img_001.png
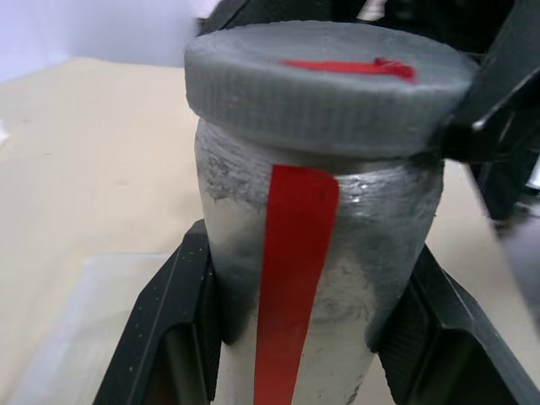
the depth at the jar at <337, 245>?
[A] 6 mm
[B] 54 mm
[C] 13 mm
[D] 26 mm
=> [B]
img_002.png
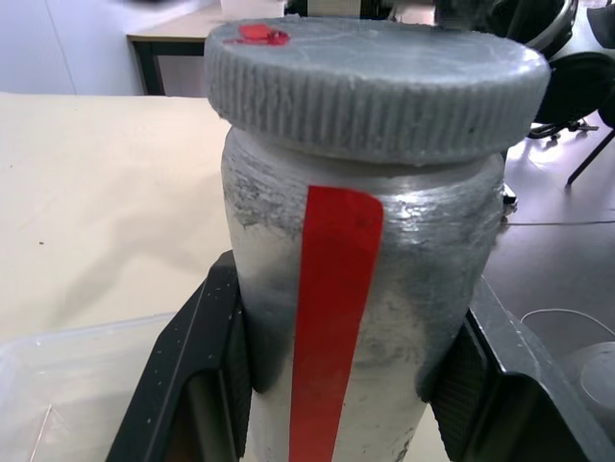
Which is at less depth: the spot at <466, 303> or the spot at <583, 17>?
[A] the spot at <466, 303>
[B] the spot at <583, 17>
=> [A]
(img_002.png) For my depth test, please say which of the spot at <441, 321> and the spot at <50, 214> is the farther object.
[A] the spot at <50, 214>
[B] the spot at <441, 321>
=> [A]
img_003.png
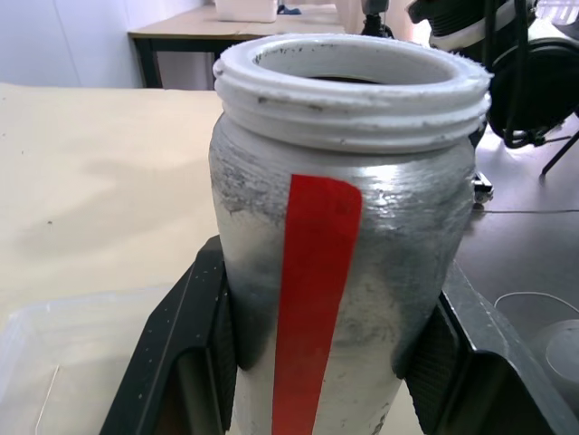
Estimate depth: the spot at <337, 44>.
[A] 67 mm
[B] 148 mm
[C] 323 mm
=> [A]
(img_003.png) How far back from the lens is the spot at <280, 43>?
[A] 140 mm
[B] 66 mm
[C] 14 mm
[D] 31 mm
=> [B]
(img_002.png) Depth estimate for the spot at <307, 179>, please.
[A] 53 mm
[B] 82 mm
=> [A]
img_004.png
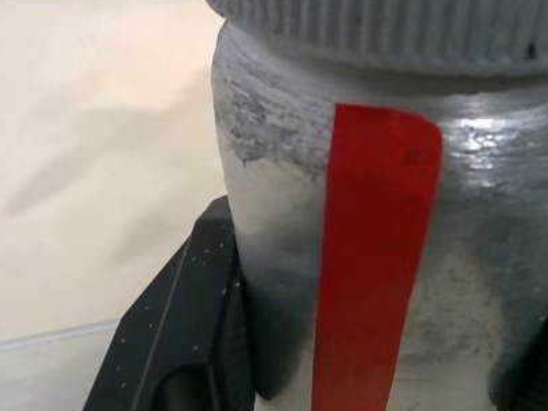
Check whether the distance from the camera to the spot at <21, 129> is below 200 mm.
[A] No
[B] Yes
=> [A]
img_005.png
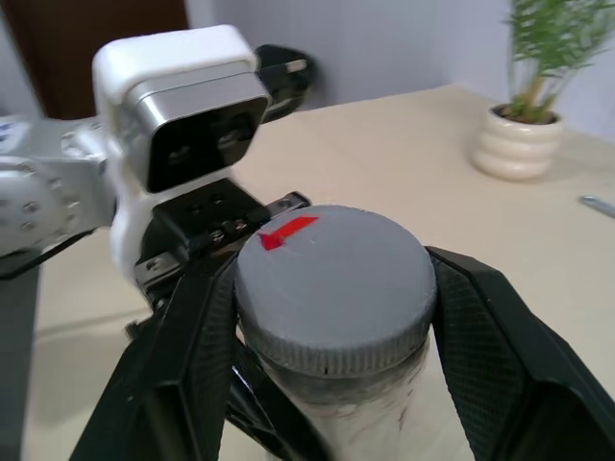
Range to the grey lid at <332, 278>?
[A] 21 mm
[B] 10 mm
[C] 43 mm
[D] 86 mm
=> [D]
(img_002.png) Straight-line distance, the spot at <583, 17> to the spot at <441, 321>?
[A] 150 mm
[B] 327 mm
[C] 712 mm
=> [B]
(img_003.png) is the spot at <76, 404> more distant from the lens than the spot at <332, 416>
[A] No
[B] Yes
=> [B]
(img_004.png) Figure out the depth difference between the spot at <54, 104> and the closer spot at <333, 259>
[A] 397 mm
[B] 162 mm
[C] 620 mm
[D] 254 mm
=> [A]
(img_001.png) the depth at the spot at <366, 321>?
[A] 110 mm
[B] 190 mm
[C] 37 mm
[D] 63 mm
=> [D]
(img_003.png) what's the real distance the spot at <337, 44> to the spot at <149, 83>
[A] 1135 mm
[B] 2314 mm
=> [A]
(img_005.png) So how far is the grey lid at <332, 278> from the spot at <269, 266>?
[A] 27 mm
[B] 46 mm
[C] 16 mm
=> [C]
